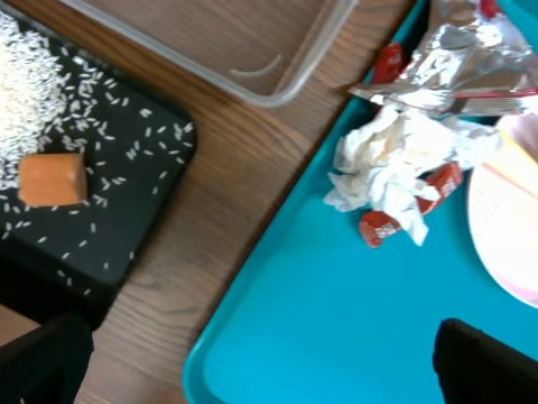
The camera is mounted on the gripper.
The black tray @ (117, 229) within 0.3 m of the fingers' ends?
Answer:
yep
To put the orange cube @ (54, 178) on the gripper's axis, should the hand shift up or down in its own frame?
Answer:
down
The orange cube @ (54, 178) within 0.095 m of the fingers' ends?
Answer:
nope
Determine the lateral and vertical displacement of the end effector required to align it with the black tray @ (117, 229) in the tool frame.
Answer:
left 0.115 m and down 0.073 m
